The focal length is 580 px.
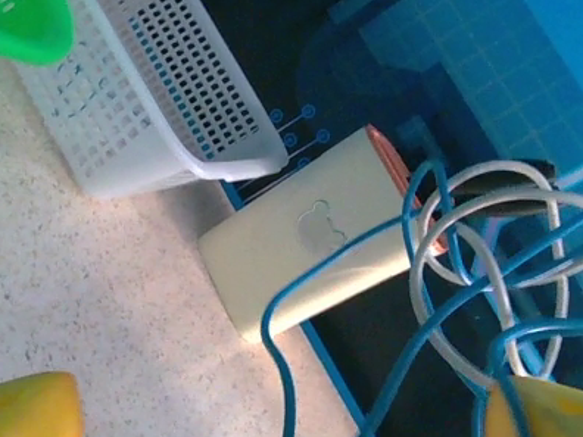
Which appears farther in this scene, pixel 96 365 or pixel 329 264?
pixel 329 264

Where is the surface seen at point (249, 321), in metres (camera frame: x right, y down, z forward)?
(-0.040, 0.097, 0.543)

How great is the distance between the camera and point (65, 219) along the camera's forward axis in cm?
40.8

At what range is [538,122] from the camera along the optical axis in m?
0.655

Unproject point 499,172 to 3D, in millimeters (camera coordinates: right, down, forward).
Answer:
(189, -42, 524)

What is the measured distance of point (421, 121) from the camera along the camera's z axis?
691 millimetres

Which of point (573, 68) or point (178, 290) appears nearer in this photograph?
point (178, 290)

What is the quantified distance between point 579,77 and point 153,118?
49.8cm

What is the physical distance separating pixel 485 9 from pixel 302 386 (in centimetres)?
47.1

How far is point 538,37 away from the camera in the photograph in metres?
0.646

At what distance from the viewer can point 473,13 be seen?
0.663m

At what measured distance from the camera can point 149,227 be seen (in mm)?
502

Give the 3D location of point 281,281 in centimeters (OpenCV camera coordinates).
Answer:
(-0.9, 5.8, 53.0)

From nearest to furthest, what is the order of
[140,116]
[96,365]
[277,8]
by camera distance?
[96,365], [140,116], [277,8]

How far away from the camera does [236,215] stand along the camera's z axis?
556mm

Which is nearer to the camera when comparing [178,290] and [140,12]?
[178,290]

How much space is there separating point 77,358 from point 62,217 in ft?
0.353

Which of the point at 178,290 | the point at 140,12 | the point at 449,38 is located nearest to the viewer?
the point at 178,290

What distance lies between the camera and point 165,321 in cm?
45.3

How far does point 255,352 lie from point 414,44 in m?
0.405

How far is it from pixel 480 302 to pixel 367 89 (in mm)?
291

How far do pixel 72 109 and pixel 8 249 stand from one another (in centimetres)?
12.2

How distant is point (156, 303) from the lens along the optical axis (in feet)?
1.491
